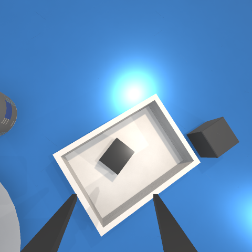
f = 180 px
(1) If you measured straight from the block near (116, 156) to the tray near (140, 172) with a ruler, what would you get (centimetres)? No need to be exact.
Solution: 5 cm
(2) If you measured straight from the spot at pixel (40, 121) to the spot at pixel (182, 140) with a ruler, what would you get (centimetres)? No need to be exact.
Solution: 21 cm
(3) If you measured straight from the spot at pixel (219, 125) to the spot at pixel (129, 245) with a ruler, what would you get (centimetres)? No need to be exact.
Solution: 22 cm
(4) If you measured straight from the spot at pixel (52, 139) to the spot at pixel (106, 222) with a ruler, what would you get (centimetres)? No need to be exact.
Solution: 14 cm
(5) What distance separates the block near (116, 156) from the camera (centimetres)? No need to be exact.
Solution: 25 cm
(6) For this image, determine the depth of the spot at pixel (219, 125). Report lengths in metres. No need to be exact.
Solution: 0.26 m
